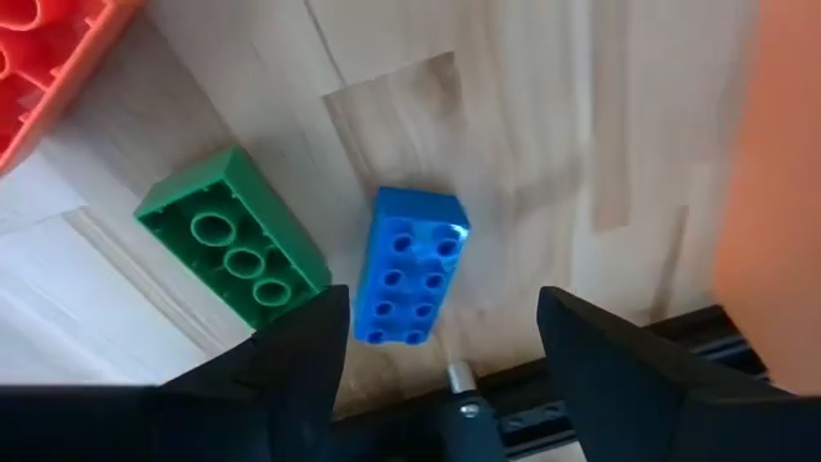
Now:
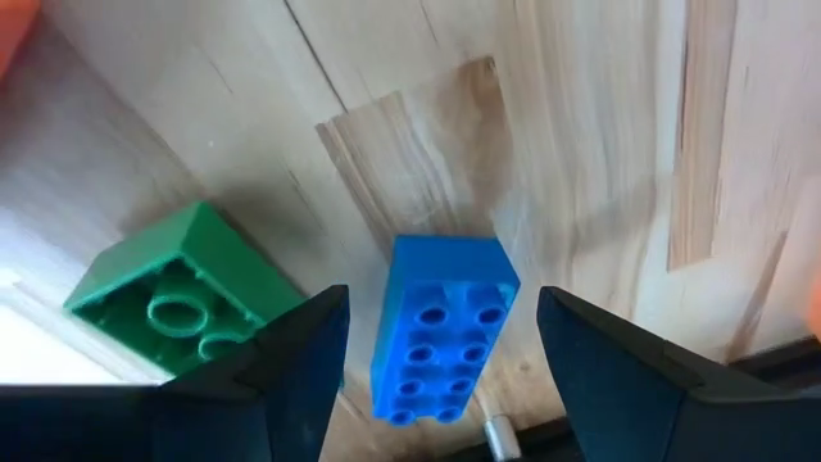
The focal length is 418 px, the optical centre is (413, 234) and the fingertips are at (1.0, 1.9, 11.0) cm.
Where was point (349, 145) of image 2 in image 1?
[346, 113]
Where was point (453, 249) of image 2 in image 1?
[421, 199]
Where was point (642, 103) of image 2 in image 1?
[564, 96]
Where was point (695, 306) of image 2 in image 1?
[618, 269]
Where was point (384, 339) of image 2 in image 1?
[366, 269]
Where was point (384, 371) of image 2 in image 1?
[364, 296]
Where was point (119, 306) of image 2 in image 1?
[172, 218]
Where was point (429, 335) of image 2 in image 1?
[401, 264]
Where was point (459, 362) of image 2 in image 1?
[423, 289]
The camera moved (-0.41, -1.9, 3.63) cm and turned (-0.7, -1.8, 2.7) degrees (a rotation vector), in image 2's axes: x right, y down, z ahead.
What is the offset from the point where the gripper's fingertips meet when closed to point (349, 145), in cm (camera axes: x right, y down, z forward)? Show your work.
Same point in image 1: (346, 113)
Lens distortion: small
Without the rotation = (346, 113) rotated by (0.7, 1.8, -2.7) degrees = (353, 111)
Shift in y = 111 - 145 = -34 px
Pixels from centre = 111 - 234 = -123 px
Depth = (focal length * move down - pixels from centre * move ahead) / shift = (418 * (-1.9) - (-123) * 3.63) / (-34) = (-794.2 - (-446.49)) / (-34) = -347.71 / (-34) = 10.2 cm
Right of the camera = (x - centre x) * depth / focal length = (349 - 413) * 10.2 / 418 = -1.6 cm
Down from the camera = (y - centre y) * depth / focal length = (145 - 234) * 10.2 / 418 = -2.2 cm
From the fingertips = (right, down, depth) - fingertips = (-1.6, -2.2, 10.2) - (1.0, 1.9, 11.0) = (-2.6, -4.1, -0.8) cm
Between the fingers? no
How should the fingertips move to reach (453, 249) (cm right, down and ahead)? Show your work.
Same point in image 1: (421, 199)
Lens distortion: small
Without the rotation = (421, 199) rotated by (0.7, 1.8, -2.7) degrees = (432, 193)
Shift in y = 193 - 249 = -56 px
Pixels from centre = 193 - 234 = -41 px
Depth = (focal length * move down - pixels from centre * move ahead) / shift = (418 * (-1.9) - (-41) * 3.63) / (-56) = (-794.2 - (-148.83)) / (-56) = -645.37 / (-56) = 11.5 cm
Right of the camera = (x - centre x) * depth / focal length = (453 - 413) * 11.5 / 418 = 1.1 cm
Down from the camera = (y - centre y) * depth / focal length = (249 - 234) * 11.5 / 418 = 0.4 cm
From the fingertips = (right, down, depth) - fingertips = (1.1, 0.4, 11.5) - (1.0, 1.9, 11.0) = (0.1, -1.5, 0.5) cm
Between the fingers? maybe
